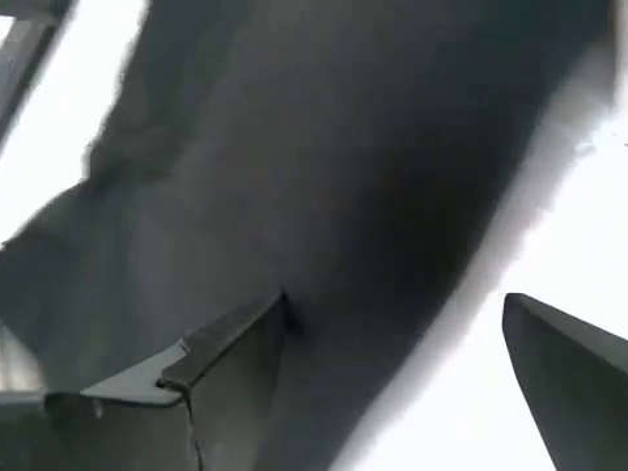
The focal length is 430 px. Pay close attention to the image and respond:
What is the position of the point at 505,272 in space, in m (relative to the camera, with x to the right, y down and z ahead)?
(0.069, 0.013, 0.146)

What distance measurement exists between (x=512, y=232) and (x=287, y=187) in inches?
3.37

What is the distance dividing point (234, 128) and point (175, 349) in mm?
131

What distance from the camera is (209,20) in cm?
20.8

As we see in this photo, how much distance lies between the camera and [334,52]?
0.163 metres

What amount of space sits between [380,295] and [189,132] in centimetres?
12.1

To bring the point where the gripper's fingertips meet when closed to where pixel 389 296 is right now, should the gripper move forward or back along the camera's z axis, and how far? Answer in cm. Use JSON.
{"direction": "forward", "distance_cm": 3.9}

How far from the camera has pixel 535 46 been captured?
13.3 centimetres

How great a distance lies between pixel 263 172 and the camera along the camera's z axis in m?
0.173

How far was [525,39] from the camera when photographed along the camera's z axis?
133 millimetres

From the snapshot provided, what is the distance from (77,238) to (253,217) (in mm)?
125

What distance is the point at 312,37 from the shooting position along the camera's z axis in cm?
17.0

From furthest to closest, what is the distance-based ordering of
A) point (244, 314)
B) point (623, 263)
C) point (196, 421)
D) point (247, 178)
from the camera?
point (247, 178) → point (623, 263) → point (244, 314) → point (196, 421)

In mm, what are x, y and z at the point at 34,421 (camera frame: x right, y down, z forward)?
(-22, 15, 36)

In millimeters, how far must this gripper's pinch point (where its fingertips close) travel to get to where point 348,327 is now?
45

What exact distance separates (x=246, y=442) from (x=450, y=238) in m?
0.094

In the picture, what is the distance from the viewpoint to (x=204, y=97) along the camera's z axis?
20.2cm

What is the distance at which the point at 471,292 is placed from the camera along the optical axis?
15.1 centimetres

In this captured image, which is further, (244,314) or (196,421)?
(244,314)

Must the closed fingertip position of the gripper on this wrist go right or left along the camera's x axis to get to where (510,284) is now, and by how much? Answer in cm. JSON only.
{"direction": "right", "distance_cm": 4.8}

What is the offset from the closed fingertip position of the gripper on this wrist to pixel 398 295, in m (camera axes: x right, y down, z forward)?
(0.009, 0.002, 0.039)

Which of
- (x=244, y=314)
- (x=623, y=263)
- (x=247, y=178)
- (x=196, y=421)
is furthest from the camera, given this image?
(x=247, y=178)

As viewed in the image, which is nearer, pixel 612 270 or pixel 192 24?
pixel 612 270

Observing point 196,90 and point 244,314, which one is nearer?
point 244,314

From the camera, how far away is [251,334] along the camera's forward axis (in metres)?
0.082

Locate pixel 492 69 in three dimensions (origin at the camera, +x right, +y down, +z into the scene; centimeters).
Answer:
(5.9, -5.5, 13.6)

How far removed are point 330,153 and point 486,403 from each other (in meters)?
0.103
